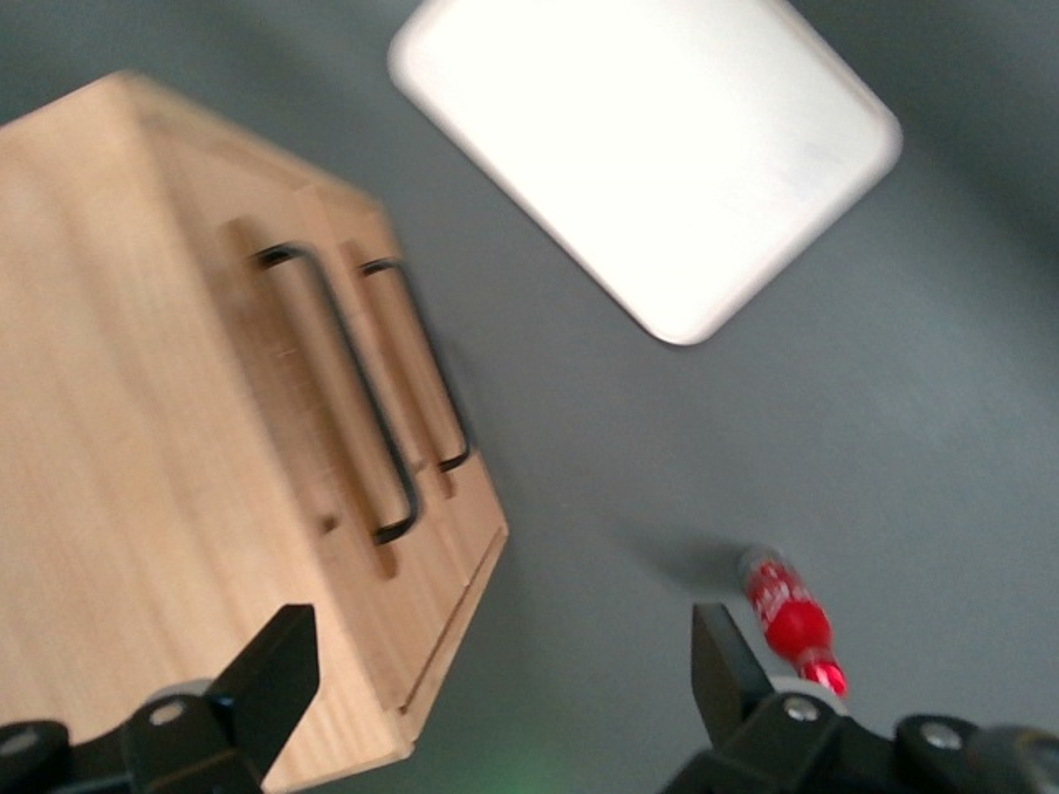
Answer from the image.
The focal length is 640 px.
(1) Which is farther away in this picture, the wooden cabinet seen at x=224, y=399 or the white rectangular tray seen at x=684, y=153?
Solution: the white rectangular tray
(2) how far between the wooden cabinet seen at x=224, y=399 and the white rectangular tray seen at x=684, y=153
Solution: It's about 446mm.
